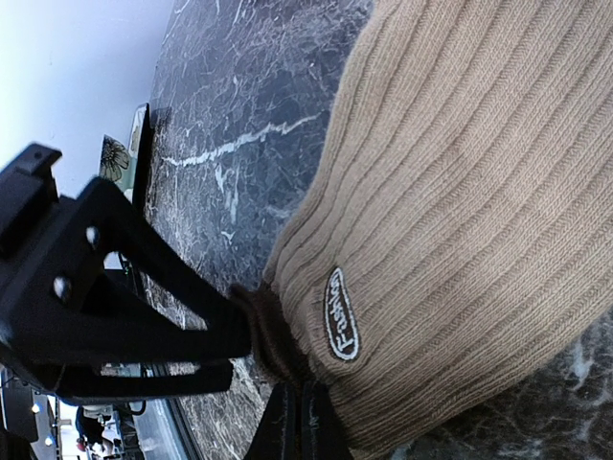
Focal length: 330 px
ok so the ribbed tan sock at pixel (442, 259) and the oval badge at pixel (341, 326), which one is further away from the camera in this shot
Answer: the oval badge
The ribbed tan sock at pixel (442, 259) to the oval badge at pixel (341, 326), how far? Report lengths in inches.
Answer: 1.3 in
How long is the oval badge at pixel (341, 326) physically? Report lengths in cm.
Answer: 2.3 cm
